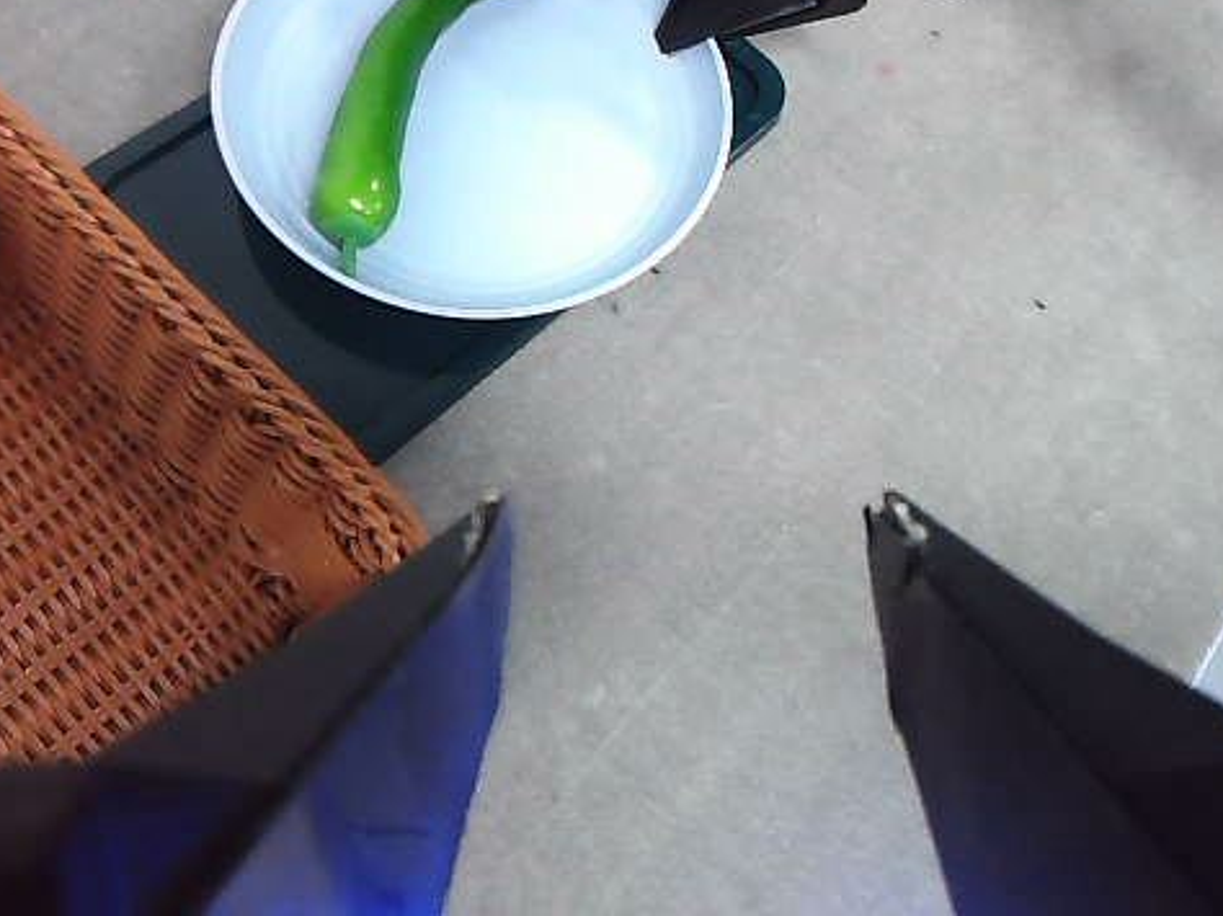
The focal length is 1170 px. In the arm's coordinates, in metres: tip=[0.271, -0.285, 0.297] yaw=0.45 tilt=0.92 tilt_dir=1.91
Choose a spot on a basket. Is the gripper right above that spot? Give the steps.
Basket: pixel (60, 532)
Spot straight below the gripper: (572, 852)
Error right in the picture ~ -0.167 m
Error up in the picture ~ 0.089 m
Picture right, in the arm's axes = (cos(yaw), sin(yaw)) = (cos(0.45), sin(0.45)) = (0.900, 0.435)
Picture up, in the arm's axes = (-sin(yaw), cos(yaw)) = (-0.435, 0.900)
Move = error right * picture right + error up * picture up = -0.167 * (0.900, 0.435) + 0.089 * (-0.435, 0.900) = (-0.189, 0.007) m
Target = tip + move = (0.271, -0.285) + (-0.189, 0.007) = (0.082, -0.278) m
Length of the move = sqrt((-0.189)**2 + 0.007**2) = 0.189 m
Lined up (within 0.02 m)? 0.189 >= 0.02, so no
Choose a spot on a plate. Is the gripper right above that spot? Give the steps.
Plate: pixel (550, 194)
Spot straight below the gripper: (572, 852)
Error right in the picture ~ -0.021 m
Error up in the picture ~ 0.243 m
Picture right, in the arm's axes = (cos(yaw), sin(yaw)) = (cos(0.45), sin(0.45)) = (0.900, 0.435)
Picture up, in the arm's axes = (-sin(yaw), cos(yaw)) = (-0.435, 0.900)
Move = error right * picture right + error up * picture up = -0.021 * (0.900, 0.435) + 0.243 * (-0.435, 0.900) = (-0.125, 0.210) m
Target = tip + move = (0.271, -0.285) + (-0.125, 0.210) = (0.146, -0.075) m
Length of the move = sqrt((-0.125)**2 + 0.210**2) = 0.244 m
Lined up (within 0.02 m)? 0.244 >= 0.02, so no
